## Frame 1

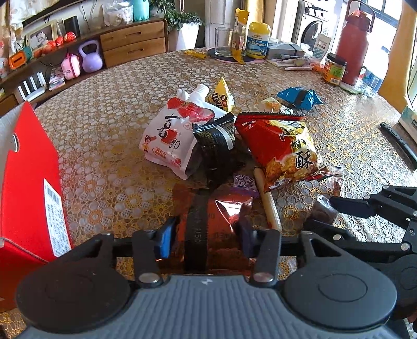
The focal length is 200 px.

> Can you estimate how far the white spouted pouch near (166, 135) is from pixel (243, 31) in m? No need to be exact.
about 0.38 m
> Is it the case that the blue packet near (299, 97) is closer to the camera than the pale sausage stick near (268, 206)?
no
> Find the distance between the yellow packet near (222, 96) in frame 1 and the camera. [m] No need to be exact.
about 0.28 m
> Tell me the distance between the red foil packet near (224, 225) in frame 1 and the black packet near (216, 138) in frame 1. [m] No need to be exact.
about 0.09 m
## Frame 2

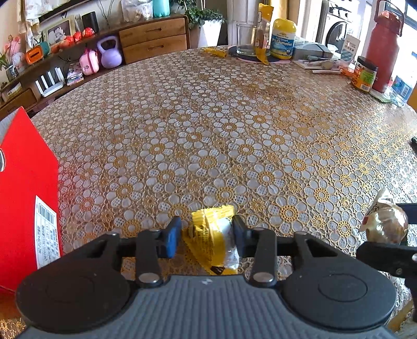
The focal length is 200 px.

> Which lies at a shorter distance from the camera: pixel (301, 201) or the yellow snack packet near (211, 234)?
the yellow snack packet near (211, 234)
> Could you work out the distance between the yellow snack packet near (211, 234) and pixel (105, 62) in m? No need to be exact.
about 1.58 m
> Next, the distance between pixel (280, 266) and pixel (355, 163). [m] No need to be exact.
about 0.18 m
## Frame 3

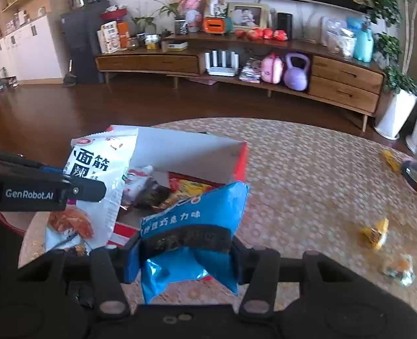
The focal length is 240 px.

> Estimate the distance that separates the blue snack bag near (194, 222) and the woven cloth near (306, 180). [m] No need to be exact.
about 0.43 m
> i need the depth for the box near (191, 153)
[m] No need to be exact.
about 0.46 m
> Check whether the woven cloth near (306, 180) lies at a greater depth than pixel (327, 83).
no
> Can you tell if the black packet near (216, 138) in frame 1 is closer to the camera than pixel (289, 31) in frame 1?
yes
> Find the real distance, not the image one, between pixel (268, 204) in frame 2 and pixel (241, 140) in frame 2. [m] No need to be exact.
about 0.09 m
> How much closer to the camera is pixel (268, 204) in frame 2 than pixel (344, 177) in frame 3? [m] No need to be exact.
0.31 m
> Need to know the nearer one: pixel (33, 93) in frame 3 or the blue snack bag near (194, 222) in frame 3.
the blue snack bag near (194, 222) in frame 3
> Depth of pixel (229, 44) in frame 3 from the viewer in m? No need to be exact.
about 1.72 m
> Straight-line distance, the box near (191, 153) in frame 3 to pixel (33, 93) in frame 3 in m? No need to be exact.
about 3.33 m
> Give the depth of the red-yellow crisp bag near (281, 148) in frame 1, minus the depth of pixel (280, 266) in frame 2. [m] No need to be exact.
0.04 m
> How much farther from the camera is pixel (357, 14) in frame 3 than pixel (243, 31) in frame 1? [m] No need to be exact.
0.84 m
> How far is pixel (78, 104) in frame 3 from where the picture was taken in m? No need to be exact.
about 2.04 m
